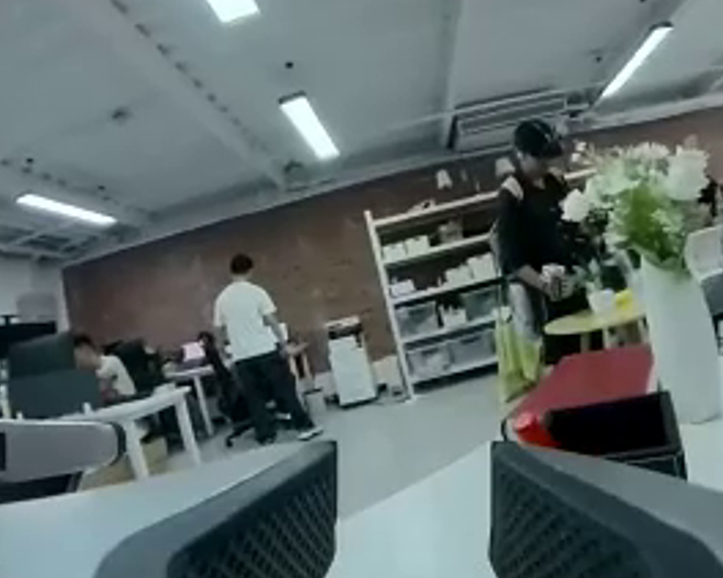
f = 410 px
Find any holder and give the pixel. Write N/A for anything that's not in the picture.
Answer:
(620,428)
